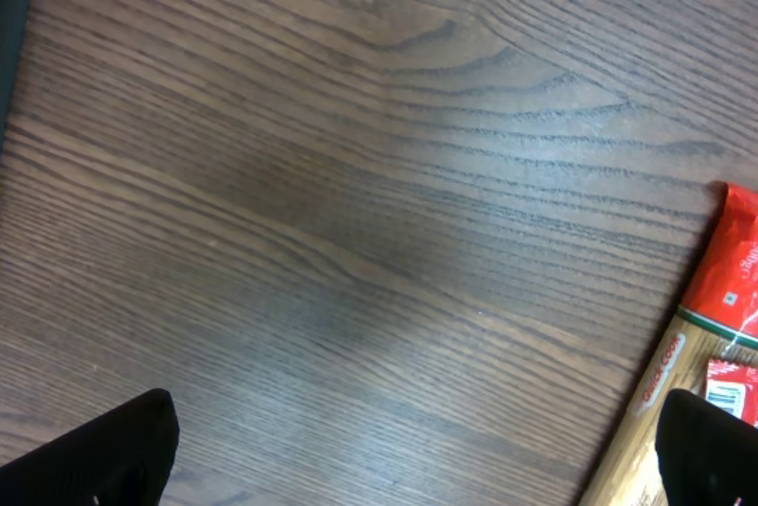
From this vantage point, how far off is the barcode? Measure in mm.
That's 213 millimetres.
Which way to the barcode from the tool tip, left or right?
That's right.
